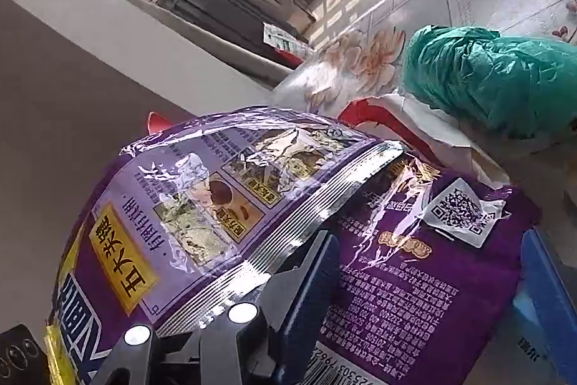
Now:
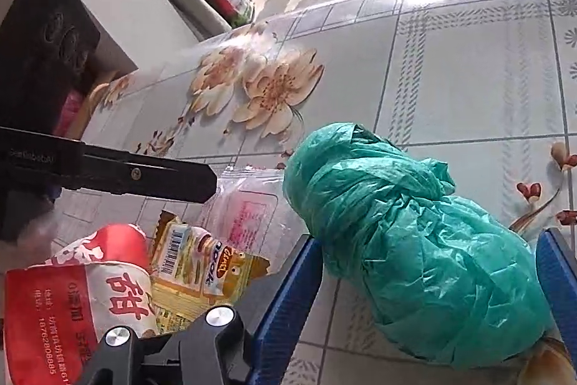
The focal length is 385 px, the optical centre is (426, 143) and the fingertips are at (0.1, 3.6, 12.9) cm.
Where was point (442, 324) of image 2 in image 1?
[516, 91]
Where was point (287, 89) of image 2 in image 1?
[384, 55]
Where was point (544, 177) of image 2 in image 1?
[567, 22]
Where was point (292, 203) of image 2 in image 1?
[412, 87]
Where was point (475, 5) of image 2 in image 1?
out of view
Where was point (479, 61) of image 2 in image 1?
out of view
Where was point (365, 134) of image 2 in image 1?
[439, 27]
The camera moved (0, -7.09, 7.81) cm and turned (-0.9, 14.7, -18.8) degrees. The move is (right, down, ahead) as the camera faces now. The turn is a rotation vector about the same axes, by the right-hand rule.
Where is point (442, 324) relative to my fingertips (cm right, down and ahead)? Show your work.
In image 1: (516, 91)
Lens distortion: too large to triangulate
Depth by eye ≈ 10.1 cm
Right of the camera ≈ 0.4 cm
Down from the camera ≈ 5.2 cm
Offset = (right, down, depth) - fingertips = (0.4, 5.2, 10.1) - (0.1, 3.6, 12.9) = (0.3, 1.6, -2.8) cm
Is that point where the fingertips would close? maybe
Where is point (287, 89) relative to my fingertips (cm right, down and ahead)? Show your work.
In image 1: (384, 55)
Lens distortion: small
Without the rotation = (384, 55) rotated by (0.9, -14.7, 18.8) degrees = (315, 18)
Disparity in y = 18 - 89 = -71 px
Pixels from centre = 18 - 143 = -125 px
Depth = (focal length · move down - pixels from centre · move ahead) / disparity = (385 · (-7.09) - (-125) · 7.81) / (-71) = (-2729.65 - (-976.25)) / (-71) = -1753.4 / (-71) = 24.7 cm
Right of the camera ≈ -9.4 cm
Down from the camera ≈ -3.7 cm
Offset = (right, down, depth) - fingertips = (-9.4, -3.7, 24.7) - (0.1, 3.6, 12.9) = (-9.5, -7.3, 11.8) cm
Is that point where the fingertips would close? no
